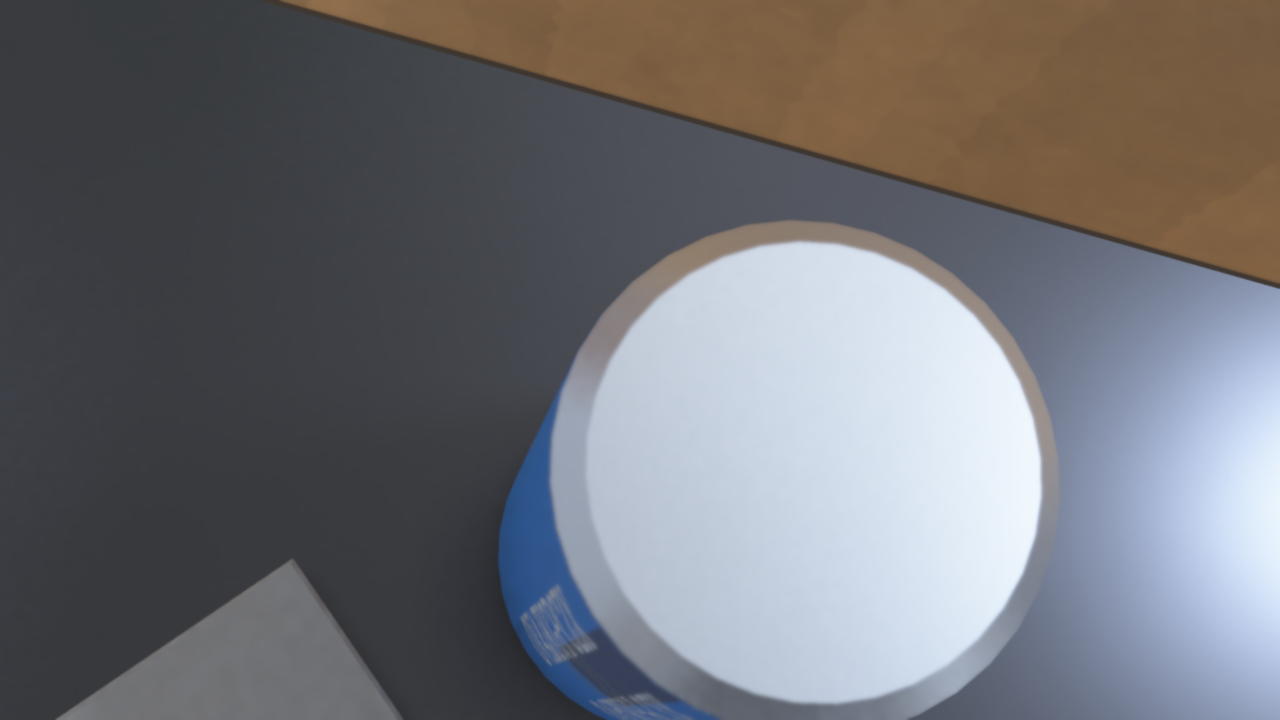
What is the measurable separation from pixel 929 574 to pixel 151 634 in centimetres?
16.4

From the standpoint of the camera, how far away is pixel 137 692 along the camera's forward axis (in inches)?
11.67

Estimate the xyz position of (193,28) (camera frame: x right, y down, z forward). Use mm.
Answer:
(-87, -65, 348)

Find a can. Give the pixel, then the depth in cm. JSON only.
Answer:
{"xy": [783, 488], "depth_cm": 22.0}

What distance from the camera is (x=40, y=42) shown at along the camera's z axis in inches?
13.52

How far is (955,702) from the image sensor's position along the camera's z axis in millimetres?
342

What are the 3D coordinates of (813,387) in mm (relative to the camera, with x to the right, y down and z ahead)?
(22, 3, 223)

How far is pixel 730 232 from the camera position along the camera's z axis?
230 mm

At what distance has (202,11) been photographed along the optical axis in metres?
0.35

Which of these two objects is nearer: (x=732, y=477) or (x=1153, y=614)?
(x=732, y=477)

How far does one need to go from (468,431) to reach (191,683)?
7.2 cm

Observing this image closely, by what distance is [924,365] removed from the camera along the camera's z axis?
0.23m

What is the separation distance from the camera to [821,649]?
0.22 meters

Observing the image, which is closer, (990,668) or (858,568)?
(858,568)

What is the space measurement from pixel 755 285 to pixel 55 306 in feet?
0.54

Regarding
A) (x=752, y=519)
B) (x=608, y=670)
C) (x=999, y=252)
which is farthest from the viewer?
(x=999, y=252)

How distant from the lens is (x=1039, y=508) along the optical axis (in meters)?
0.22
